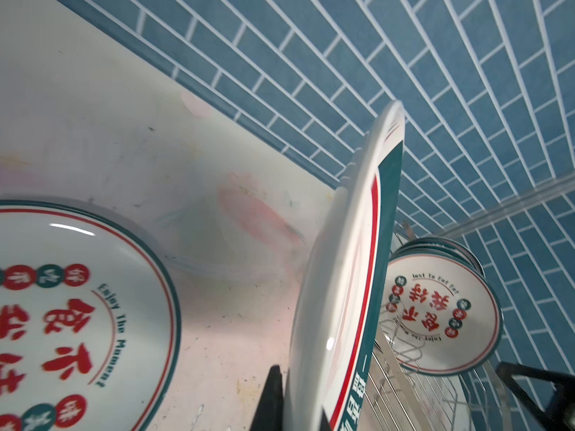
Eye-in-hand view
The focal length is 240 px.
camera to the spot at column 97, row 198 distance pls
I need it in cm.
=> ~26.0 cm
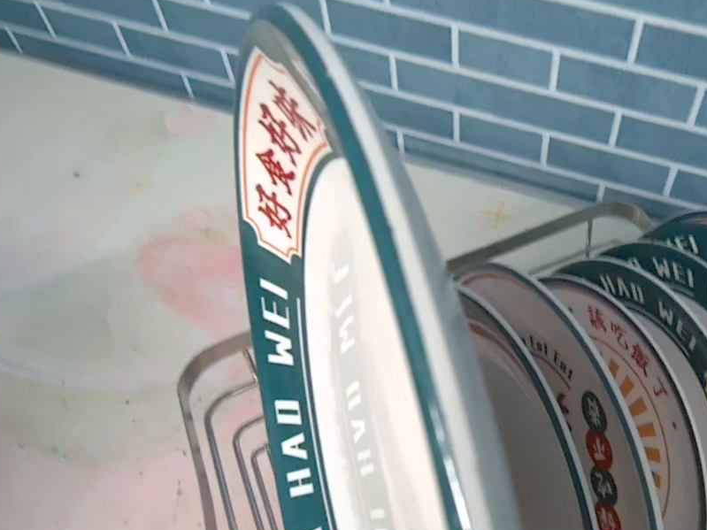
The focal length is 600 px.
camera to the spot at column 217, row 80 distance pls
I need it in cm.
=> ~71.3 cm
